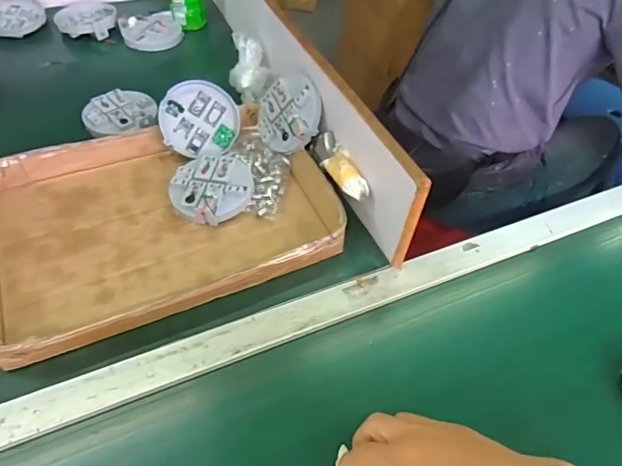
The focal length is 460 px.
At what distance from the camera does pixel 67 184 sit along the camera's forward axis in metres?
0.585

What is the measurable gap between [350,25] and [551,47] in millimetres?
964

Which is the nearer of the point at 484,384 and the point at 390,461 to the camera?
the point at 390,461

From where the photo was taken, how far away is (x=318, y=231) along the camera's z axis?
56.8 cm

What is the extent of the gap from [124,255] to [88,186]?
128mm

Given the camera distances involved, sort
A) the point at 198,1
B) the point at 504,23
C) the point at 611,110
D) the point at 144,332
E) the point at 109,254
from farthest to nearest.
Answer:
the point at 611,110, the point at 198,1, the point at 504,23, the point at 109,254, the point at 144,332

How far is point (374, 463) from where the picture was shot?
14.46 inches

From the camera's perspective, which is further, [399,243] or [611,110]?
[611,110]

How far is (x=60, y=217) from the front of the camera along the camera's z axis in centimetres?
56.0

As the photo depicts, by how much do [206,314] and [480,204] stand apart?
0.576 meters

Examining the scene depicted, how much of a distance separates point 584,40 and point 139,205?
65.5 cm

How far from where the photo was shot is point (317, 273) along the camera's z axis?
1.750 ft

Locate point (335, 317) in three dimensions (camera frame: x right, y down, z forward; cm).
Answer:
(2.7, 9.2, 49.9)

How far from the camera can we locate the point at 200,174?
580 mm

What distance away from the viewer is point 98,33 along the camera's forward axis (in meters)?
0.823

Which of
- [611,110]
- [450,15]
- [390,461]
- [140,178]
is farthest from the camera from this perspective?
[611,110]

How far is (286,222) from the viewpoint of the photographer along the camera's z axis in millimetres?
573

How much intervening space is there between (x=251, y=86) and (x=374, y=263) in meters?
0.339

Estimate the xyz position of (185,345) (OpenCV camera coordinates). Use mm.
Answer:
(-127, 115, 469)

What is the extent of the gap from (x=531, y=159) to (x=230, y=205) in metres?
0.592

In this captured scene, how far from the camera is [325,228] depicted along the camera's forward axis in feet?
1.872

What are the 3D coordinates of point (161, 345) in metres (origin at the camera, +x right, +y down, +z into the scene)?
(-0.152, 0.114, 0.470)

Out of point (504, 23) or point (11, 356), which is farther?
point (504, 23)
